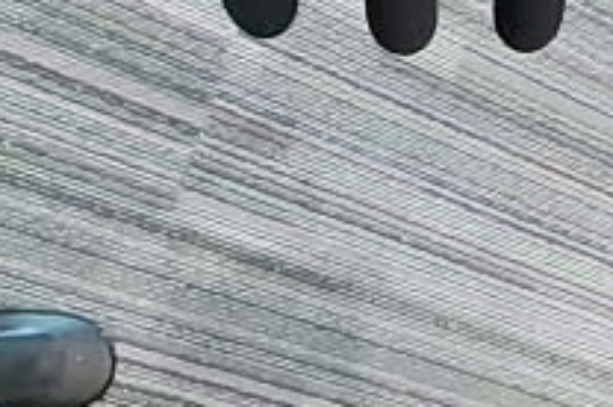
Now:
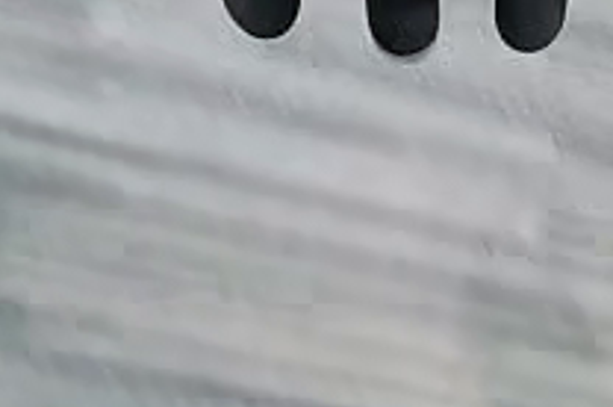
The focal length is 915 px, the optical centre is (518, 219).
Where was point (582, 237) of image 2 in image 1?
out of view
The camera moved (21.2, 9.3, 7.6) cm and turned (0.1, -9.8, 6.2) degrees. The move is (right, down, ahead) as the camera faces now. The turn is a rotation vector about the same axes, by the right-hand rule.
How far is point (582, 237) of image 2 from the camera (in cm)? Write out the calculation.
Same point in image 1: out of view, so can't triangulate
Estimated depth: about 64.0 cm
